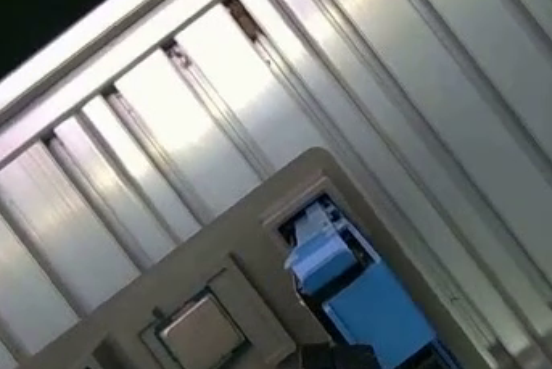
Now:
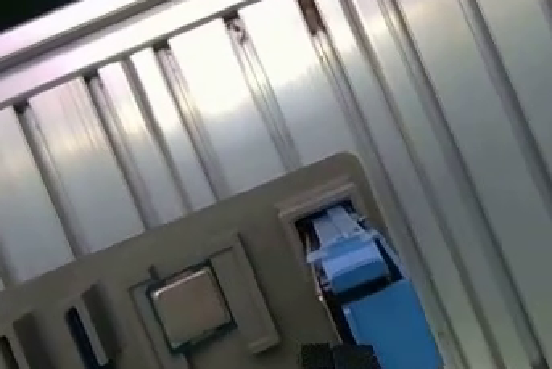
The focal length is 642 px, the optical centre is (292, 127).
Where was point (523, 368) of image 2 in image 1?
[542, 311]
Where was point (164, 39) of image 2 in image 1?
[111, 83]
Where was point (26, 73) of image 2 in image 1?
out of view
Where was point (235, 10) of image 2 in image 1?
[172, 37]
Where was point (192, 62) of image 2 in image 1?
[142, 99]
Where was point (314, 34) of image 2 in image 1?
[254, 40]
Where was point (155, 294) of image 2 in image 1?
[164, 333]
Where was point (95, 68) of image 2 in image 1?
[51, 129]
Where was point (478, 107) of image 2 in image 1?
[433, 70]
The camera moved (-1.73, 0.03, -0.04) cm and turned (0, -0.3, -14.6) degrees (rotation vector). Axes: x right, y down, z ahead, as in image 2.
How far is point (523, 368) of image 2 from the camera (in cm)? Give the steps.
Match in image 1: (542, 311)
Lens distortion: small
With the camera's turn undone = (542, 311) rotated by (0, 0.3, 14.6) degrees = (491, 369)
Disparity in x = 491 − 523 = -32 px
Pixels from centre = 491 − 292 = 199 px
Depth = (focal length × move right − pixels from centre × move ahead) / disparity = (642 × (-1.73) − 199 × (-0.04)) / (-32) = (-1110.66 − (-7.96)) / (-32) = -1102.7 / (-32) = 34.5 cm
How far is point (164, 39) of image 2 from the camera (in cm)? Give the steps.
Match in image 1: (111, 83)
Lens distortion: small
With the camera's turn undone = (111, 83) rotated by (0, 0.3, 14.6) degrees = (131, 39)
Disparity in x = 131 − 164 = -33 px
Pixels from centre = 131 − 292 = -161 px
Depth = (focal length × move right − pixels from centre × move ahead) / disparity = (642 × (-1.73) − (-161) × (-0.04)) / (-33) = (-1110.66 − 6.44) / (-33) = -1117.1 / (-33) = 33.9 cm
